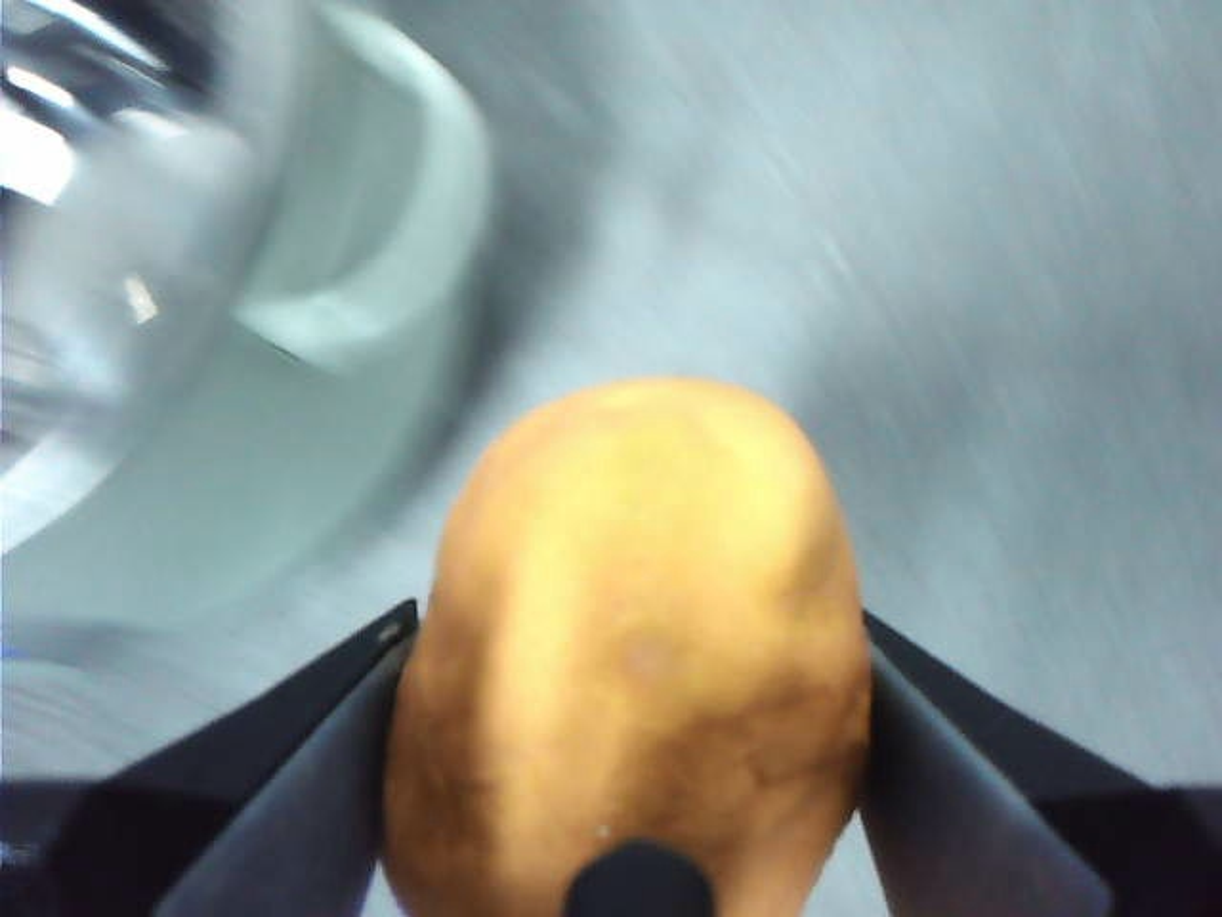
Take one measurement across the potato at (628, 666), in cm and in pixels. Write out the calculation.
Actual span ≈ 5.3 cm
Edges: (628, 381), (628, 839)
Span in the image = 839 − 381 = 458 px
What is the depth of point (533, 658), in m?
0.085
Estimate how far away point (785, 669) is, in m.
0.089
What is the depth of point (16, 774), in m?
0.299
